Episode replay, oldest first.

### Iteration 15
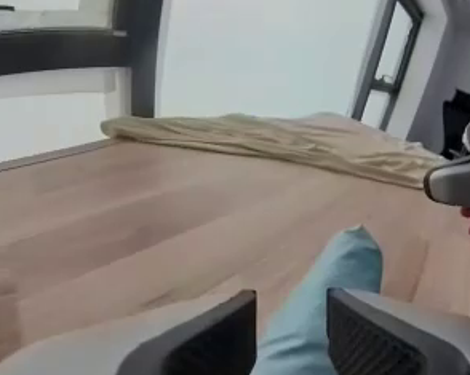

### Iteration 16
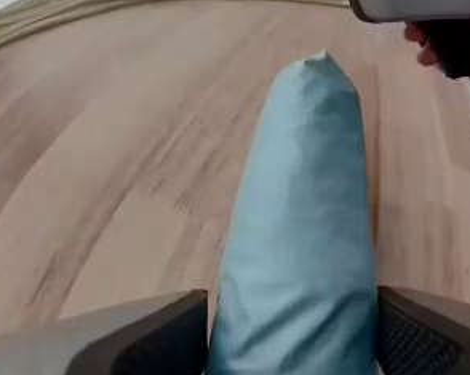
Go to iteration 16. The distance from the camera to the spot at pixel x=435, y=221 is 145 millimeters.
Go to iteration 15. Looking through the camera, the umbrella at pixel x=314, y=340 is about 121 millimeters away.
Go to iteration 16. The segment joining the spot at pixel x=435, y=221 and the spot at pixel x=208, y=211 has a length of 168 millimeters.
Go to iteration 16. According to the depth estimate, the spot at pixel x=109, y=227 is 137 millimeters from the camera.
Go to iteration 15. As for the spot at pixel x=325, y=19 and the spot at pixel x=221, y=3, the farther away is the spot at pixel x=325, y=19.
